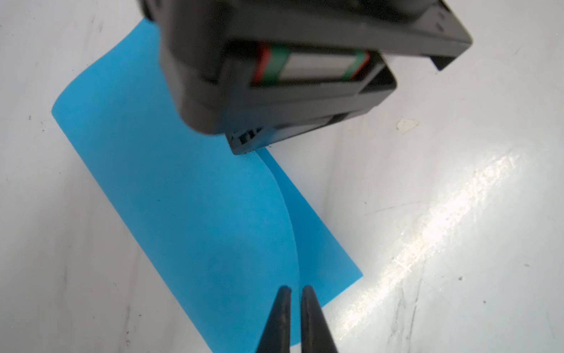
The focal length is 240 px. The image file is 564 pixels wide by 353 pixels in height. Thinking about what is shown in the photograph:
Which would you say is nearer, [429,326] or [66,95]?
[429,326]

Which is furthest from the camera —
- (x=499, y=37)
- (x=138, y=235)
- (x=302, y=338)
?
(x=138, y=235)

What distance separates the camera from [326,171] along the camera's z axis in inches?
5.27

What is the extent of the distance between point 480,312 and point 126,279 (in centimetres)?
21.0

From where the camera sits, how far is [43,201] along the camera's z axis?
17.9 cm

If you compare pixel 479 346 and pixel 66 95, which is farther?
pixel 66 95

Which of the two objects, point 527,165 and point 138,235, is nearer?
point 527,165

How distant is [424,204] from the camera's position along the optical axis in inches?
4.86

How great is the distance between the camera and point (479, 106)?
0.377 ft

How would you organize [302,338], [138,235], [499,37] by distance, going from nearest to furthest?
1. [302,338]
2. [499,37]
3. [138,235]

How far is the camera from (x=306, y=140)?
13.5cm

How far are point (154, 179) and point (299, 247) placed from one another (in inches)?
3.87

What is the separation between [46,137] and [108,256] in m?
0.090

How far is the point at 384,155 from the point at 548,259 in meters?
0.092

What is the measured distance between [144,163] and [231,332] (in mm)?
111

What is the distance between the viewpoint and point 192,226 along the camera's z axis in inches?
5.96

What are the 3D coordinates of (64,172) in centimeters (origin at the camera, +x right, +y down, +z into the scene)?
(-14.9, -0.3, 17.4)

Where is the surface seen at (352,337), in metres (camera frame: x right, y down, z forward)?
(0.040, 0.084, 0.136)

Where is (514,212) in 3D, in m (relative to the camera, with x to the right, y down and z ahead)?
(0.118, 0.017, 0.114)

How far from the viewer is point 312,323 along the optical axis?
7.4 cm

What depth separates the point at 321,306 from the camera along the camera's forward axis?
0.138 meters

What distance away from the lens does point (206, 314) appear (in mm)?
152

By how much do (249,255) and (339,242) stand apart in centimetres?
5.3
